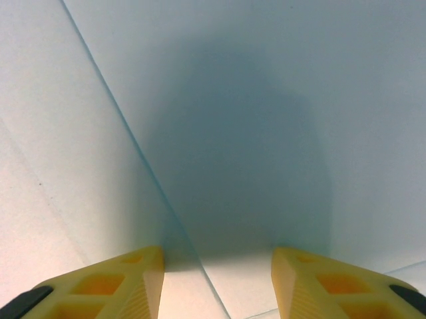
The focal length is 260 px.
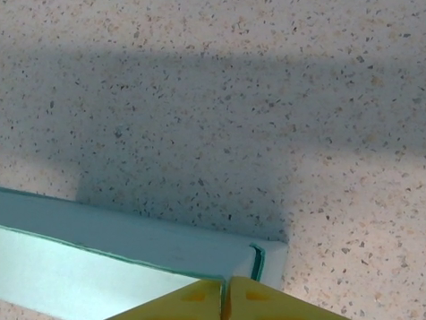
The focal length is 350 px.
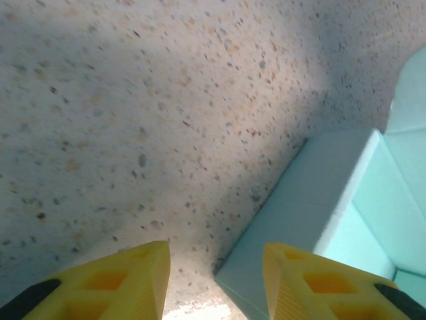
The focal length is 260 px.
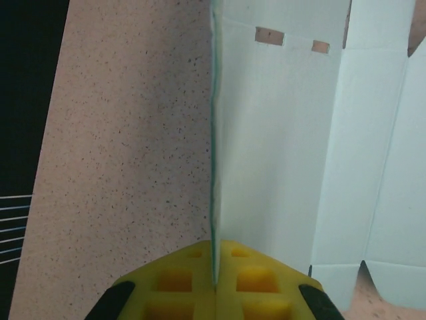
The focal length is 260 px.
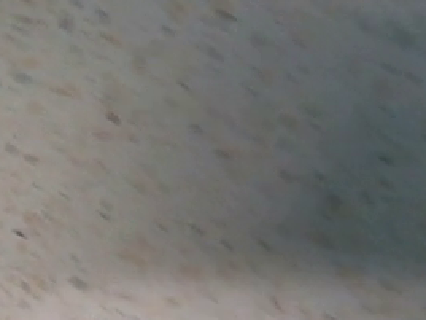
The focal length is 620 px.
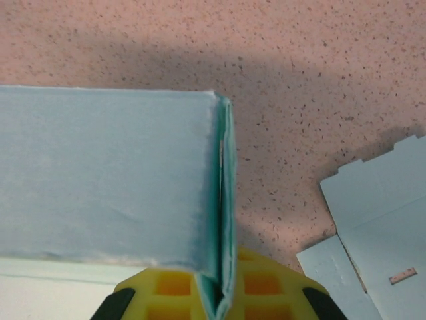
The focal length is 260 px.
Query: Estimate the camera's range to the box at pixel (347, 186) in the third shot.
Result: 11.6 centimeters, roughly.
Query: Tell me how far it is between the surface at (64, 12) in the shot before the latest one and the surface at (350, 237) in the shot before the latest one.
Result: About 9.2 centimeters, straight-line.
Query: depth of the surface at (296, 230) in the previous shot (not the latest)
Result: It's 14.9 centimeters away.
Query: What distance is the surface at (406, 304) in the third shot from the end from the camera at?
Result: 20.2 centimeters or so.
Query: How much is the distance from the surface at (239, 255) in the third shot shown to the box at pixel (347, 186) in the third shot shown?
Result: I'd say 6.0 centimeters.
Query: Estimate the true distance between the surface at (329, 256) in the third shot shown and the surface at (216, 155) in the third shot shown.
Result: It's about 10.7 centimeters.
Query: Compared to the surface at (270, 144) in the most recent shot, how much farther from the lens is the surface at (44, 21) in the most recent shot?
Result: Looks like 5.1 centimeters.
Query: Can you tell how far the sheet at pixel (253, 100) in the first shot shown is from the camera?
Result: The depth is 8.1 centimeters.
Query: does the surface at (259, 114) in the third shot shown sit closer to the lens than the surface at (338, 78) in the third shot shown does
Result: yes
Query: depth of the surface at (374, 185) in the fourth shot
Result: It's roughly 19.3 centimeters from the lens.
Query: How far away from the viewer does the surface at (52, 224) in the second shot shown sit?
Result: Roughly 12.9 centimeters from the viewpoint.
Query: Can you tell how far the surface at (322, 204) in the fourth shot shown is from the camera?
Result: The camera is 19.6 centimeters from the surface at (322, 204) in the fourth shot shown.
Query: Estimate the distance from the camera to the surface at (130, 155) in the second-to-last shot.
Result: About 16.0 centimeters from the camera.
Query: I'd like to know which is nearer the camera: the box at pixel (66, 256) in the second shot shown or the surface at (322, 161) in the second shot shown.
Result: The box at pixel (66, 256) in the second shot shown is nearer.
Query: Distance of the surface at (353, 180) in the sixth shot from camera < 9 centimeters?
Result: no
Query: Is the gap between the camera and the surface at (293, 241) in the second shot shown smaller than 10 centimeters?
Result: no
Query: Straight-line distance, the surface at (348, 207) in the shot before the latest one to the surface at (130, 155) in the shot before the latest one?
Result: Close to 5.6 centimeters.
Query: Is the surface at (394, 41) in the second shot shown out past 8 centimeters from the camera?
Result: yes
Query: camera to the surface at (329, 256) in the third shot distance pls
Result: Estimated at 16.8 centimeters.
